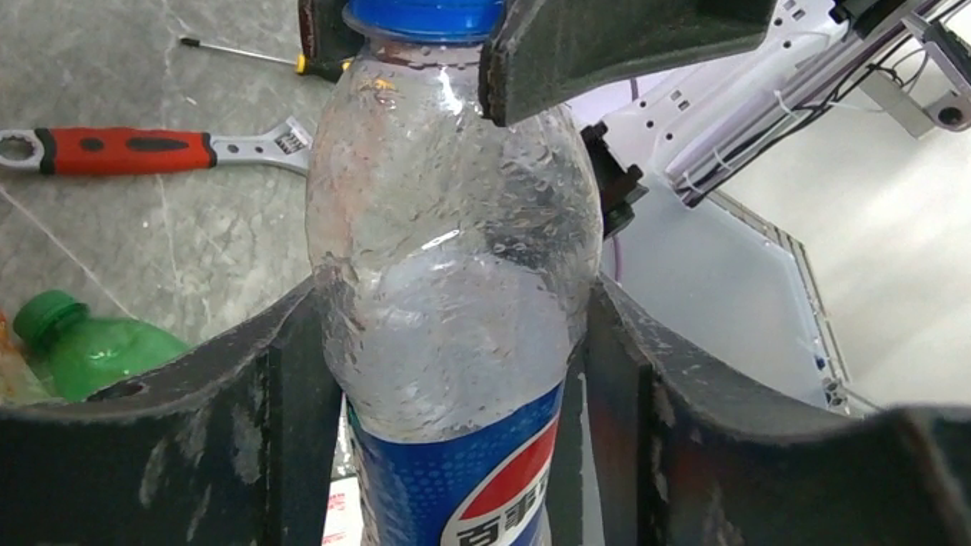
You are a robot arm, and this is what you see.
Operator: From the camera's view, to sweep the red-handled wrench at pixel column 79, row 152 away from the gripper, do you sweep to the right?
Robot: no
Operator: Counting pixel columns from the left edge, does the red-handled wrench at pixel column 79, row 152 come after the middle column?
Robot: no
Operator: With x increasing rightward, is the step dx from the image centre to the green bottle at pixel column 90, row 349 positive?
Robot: no
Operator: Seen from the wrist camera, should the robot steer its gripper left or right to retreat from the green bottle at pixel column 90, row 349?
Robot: right
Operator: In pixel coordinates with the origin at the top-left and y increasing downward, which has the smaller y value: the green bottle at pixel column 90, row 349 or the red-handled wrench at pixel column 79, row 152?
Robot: the red-handled wrench
